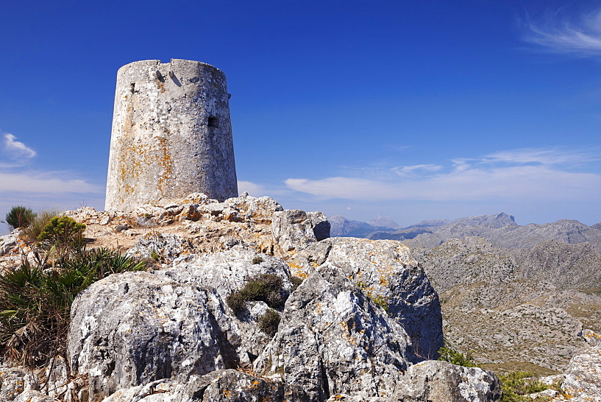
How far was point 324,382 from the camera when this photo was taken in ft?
18.9

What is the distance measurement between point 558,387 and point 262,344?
4.74 meters

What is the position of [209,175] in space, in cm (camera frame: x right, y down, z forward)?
(-386, -106, 1646)

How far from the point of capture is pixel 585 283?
7262 cm

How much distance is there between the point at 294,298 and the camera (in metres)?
6.73

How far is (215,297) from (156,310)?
1152 millimetres

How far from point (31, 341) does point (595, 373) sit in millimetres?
9501

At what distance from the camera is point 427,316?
27.8 ft

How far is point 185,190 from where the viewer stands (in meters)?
15.9

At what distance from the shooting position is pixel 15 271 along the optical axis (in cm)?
843

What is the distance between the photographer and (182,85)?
1604 cm

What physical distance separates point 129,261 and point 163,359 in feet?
12.8

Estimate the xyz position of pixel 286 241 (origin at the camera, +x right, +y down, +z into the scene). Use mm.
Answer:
(-389, 1119, 10764)

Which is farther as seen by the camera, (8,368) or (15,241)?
(15,241)

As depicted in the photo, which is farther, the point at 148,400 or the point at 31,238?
the point at 31,238

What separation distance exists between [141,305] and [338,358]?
3.35m

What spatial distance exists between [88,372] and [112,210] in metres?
10.2

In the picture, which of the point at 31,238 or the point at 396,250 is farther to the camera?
the point at 31,238

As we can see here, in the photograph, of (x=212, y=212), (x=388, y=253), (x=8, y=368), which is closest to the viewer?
(x=8, y=368)

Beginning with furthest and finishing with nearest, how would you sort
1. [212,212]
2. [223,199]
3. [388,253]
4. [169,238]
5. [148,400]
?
[223,199], [212,212], [169,238], [388,253], [148,400]

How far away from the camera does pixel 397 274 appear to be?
8372 mm

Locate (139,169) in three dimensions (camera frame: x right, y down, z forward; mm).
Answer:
(-6543, -1261, 15847)

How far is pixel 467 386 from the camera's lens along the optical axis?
4676 millimetres
